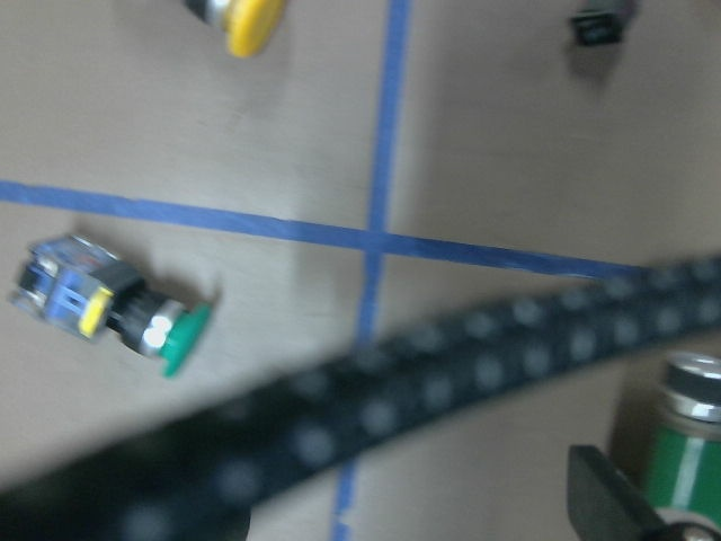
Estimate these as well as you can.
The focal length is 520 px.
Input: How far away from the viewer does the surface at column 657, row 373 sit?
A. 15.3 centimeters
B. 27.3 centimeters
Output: B. 27.3 centimeters
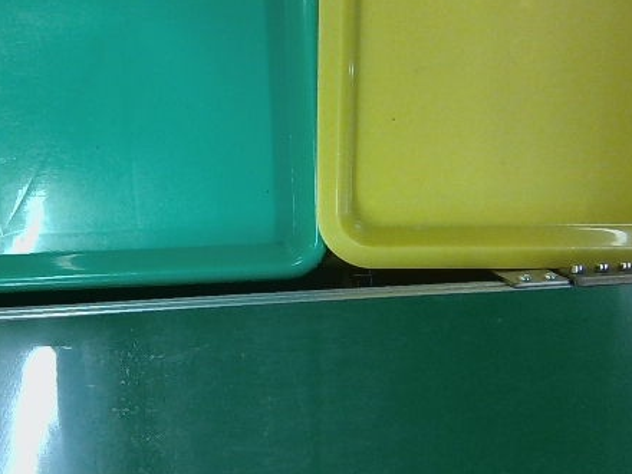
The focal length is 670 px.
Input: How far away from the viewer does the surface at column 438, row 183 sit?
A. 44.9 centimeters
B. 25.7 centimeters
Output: A. 44.9 centimeters
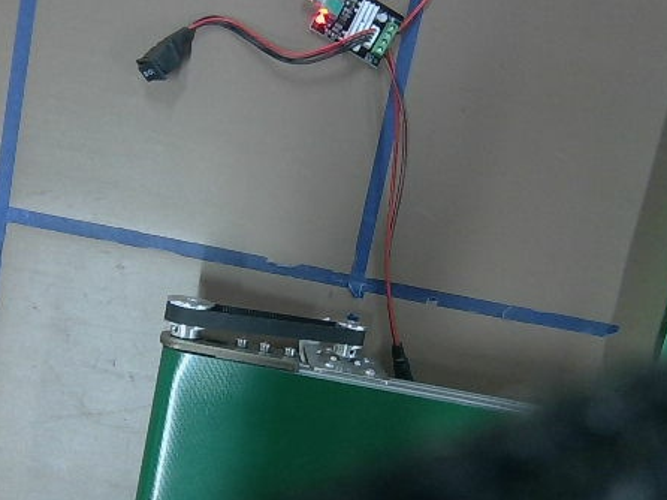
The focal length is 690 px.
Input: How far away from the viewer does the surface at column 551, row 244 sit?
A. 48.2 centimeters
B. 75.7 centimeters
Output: A. 48.2 centimeters
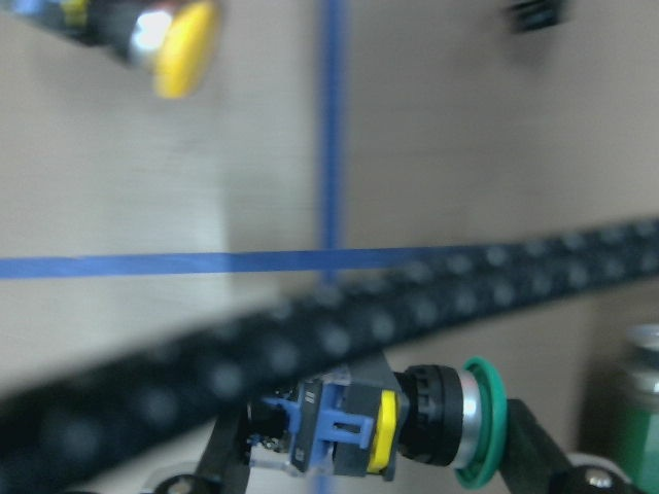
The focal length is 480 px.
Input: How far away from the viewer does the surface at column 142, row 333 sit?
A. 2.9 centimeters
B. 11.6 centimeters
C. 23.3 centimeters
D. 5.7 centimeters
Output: C. 23.3 centimeters
